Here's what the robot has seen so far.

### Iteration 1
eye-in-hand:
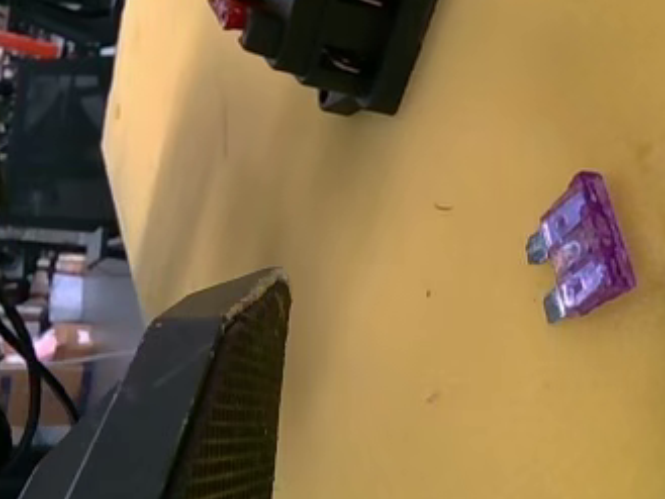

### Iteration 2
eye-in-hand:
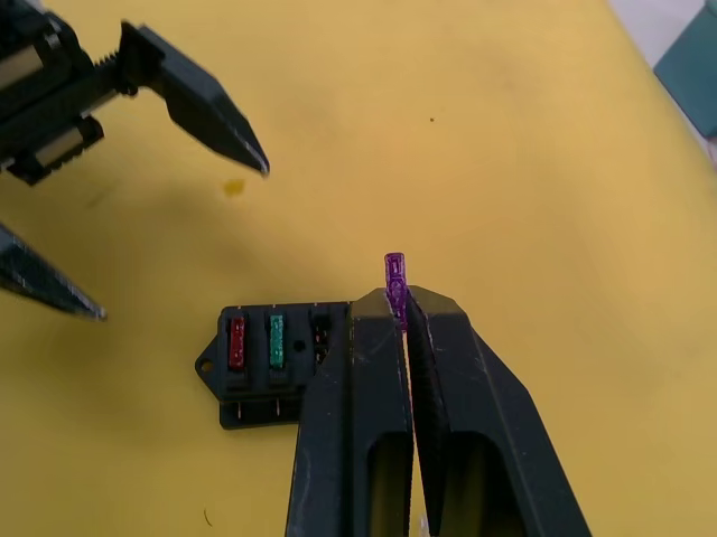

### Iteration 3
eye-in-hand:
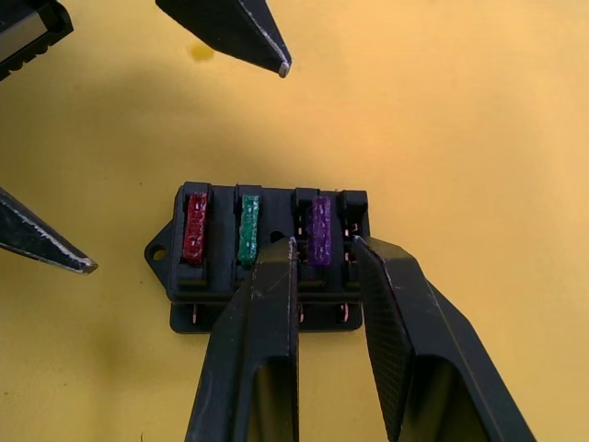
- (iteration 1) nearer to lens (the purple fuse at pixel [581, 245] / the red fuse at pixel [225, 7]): The purple fuse.
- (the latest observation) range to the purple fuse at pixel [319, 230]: 11.7cm.
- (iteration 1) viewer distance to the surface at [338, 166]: 19.8cm.
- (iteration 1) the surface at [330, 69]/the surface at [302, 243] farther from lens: The surface at [302, 243].
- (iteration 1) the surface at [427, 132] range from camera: 16.1cm.
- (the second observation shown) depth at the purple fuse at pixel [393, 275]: 10.2cm.
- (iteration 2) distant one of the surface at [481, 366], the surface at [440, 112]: The surface at [440, 112].
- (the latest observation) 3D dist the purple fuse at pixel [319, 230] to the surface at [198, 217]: 3.9cm.
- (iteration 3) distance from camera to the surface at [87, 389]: 10.8cm.
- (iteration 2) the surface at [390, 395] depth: 6.3cm.
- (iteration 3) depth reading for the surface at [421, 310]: 6.6cm.
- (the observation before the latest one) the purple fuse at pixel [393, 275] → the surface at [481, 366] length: 3.8cm.
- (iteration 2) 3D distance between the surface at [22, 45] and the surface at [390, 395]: 15.6cm.
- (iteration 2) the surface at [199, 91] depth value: 16.1cm.
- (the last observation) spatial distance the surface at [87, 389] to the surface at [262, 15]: 12.2cm.
